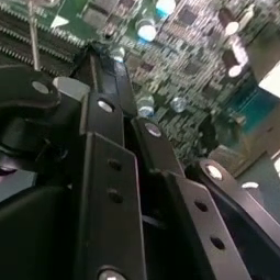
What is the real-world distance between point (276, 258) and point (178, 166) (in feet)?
0.102

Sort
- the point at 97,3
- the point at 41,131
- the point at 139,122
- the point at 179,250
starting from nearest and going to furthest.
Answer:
the point at 179,250
the point at 41,131
the point at 139,122
the point at 97,3

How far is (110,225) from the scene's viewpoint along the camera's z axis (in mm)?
78

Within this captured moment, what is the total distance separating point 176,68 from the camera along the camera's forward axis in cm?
21.5

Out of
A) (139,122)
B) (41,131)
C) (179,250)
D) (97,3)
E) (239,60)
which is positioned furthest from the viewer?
(239,60)

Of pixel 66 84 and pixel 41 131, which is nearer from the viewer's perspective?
pixel 41 131

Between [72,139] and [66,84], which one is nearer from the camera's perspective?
[72,139]

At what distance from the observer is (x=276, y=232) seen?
4.56 inches

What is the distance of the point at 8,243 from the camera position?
0.072 metres

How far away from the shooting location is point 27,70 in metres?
0.115

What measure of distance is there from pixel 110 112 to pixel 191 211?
3.9 centimetres

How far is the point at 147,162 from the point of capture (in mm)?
113

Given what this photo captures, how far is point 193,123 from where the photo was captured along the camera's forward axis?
0.239 meters

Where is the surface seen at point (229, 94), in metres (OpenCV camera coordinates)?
(0.044, -0.023, 0.226)

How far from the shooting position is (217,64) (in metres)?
0.215

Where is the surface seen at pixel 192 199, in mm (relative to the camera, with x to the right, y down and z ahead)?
(11, 13, 102)

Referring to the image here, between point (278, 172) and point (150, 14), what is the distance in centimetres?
8.8

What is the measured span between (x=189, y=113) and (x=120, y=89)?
0.095 meters

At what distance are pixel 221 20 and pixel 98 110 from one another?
10.1cm

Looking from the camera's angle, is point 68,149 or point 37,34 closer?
point 68,149

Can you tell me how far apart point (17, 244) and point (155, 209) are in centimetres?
4.0

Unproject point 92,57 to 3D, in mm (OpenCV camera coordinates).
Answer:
(-17, -29, 154)

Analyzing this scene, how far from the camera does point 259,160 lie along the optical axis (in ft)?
0.699
